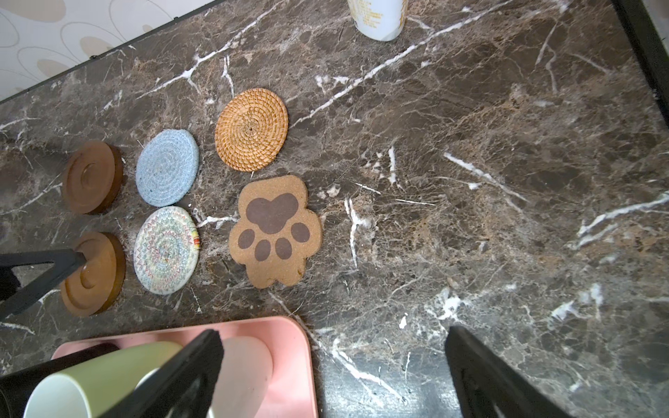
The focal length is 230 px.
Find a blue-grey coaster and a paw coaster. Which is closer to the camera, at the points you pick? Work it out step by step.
Blue-grey coaster: at (166, 173), depth ~ 32.9 cm
Paw coaster: at (277, 234), depth ~ 27.4 cm
Comparison: 27.4 < 32.9
Closer to the camera: paw coaster
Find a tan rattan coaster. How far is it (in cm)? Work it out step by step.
Position in the image: (252, 126)
Opposite edges: (229, 165), (273, 93)
Size in the image = sqrt((273 - 229)**2 + (165 - 93)**2) = 84 px
Actual size ~ 10.5 cm
Distance = focal length * actual size / size in the image = 230 * 10.5 / 84 = 28.8 cm
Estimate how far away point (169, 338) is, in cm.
28.9
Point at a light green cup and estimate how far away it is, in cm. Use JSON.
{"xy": [84, 389], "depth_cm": 18.8}
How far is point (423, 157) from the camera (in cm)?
25.0
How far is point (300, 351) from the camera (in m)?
0.25
